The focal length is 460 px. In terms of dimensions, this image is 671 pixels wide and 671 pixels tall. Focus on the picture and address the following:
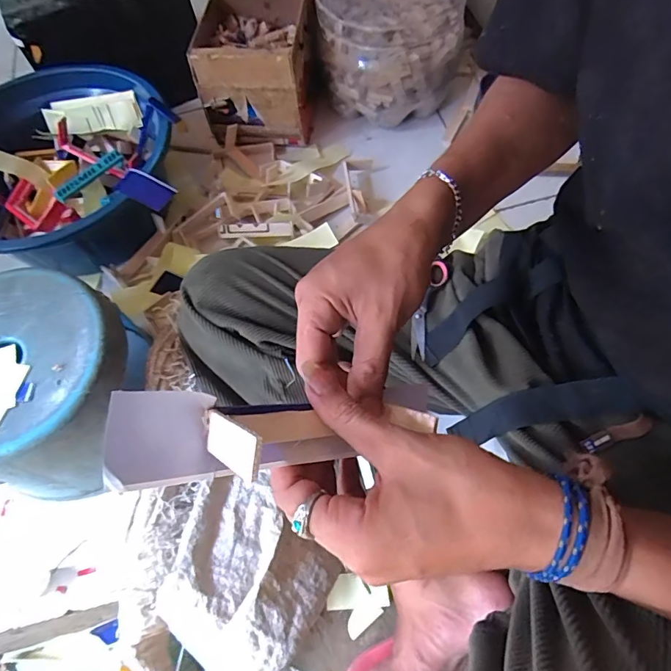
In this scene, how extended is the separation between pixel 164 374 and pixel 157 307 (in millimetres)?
170

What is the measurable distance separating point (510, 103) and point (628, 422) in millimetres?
272

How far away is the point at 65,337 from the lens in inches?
18.83

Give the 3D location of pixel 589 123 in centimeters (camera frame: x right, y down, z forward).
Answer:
(15.9, -13.3, 29.3)

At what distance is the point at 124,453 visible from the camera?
0.188 m

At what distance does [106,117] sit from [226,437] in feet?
2.336

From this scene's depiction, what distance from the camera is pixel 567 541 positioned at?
0.642ft

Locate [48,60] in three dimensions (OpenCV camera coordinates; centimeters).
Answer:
(-46.1, -44.1, 73.1)

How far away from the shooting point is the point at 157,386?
20.92 inches

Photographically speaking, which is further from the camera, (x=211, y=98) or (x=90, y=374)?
(x=211, y=98)

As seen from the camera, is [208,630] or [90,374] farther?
[90,374]

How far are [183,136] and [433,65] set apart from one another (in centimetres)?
44.6

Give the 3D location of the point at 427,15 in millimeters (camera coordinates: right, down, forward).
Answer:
(130, -455, 660)

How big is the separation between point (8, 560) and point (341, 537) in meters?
0.541

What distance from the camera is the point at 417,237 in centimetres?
28.1

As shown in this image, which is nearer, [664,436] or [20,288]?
[664,436]

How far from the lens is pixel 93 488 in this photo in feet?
1.808

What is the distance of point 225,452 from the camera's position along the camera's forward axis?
19.7cm

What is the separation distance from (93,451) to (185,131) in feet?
1.982

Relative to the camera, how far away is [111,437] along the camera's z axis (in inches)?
7.28

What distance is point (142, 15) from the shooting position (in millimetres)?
759

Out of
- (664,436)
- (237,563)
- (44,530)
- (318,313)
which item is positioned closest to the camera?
(318,313)

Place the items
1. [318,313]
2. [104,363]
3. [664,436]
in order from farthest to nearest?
[104,363] > [664,436] > [318,313]
